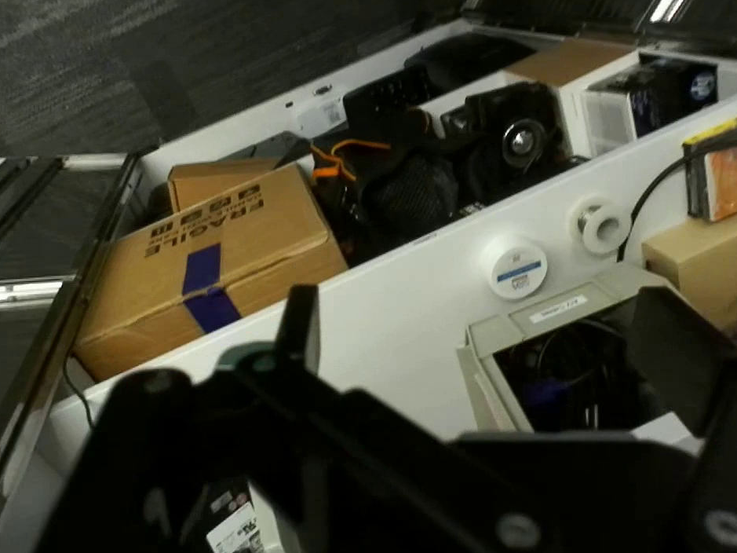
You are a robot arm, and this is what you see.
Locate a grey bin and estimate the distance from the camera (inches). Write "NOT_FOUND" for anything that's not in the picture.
[508, 325], 24.0 inches

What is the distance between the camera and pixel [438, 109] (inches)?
38.3 inches

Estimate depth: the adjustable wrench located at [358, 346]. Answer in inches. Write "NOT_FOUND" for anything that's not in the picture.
NOT_FOUND

